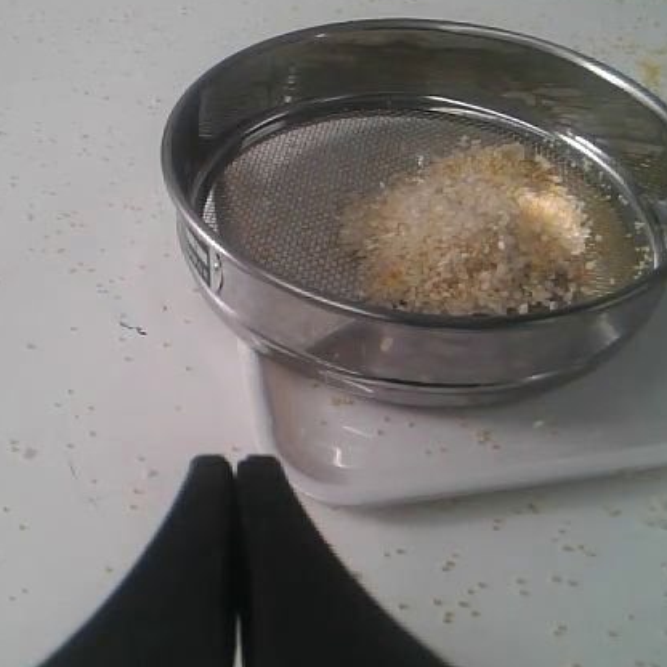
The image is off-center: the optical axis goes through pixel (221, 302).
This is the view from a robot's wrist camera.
How is the sieve positioned relative to the gripper's fingertips? Answer with x, y, z in centimeters, where the camera axes are x forward, y right, z up.
(27.7, 4.5, 12.5)

